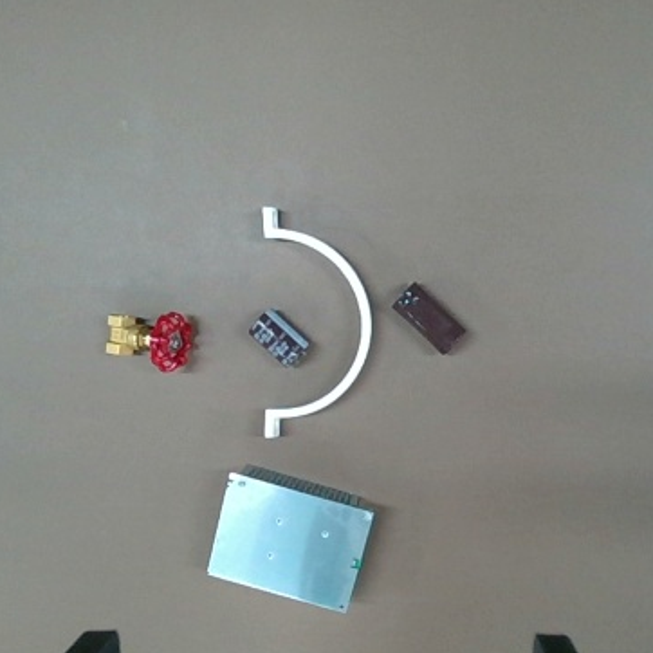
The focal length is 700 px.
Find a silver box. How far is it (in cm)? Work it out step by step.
Pixel: (289, 534)
Opposite edges: (221, 518), (362, 557)
Span in pixels = √((362 − 221)² + (557 − 518)²) = 146 px
True span ≈ 12.9 cm
Depth = focal length × true span ÷ span in pixels = 700 × 12.9 ÷ 146 = 61.8 cm
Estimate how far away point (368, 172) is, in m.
0.598
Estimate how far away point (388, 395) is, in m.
0.628
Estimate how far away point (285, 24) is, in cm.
58.3
